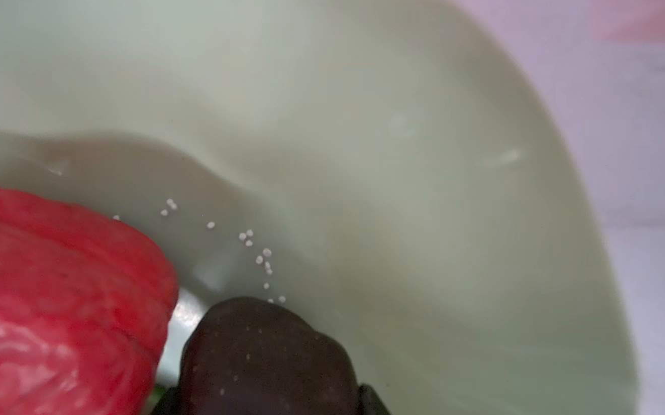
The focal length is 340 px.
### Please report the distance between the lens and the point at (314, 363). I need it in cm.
In this image, the depth of the point at (314, 363) is roughly 9cm.

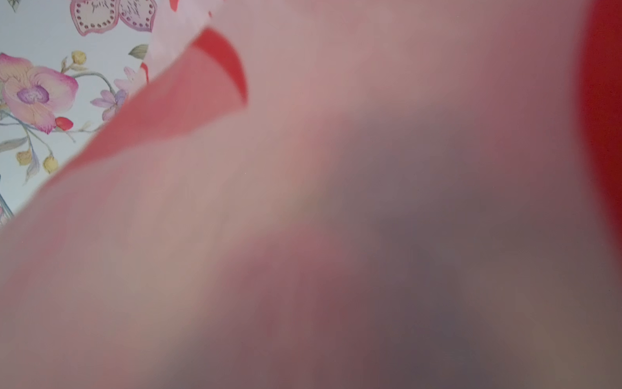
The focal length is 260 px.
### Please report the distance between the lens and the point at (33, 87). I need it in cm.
In this image, the depth of the point at (33, 87) is roughly 34cm.

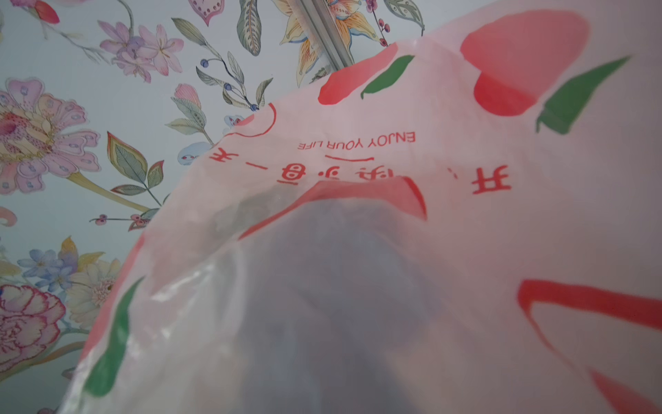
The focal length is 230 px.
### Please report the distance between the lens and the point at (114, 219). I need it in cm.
In this image, the depth of the point at (114, 219) is roughly 40cm.

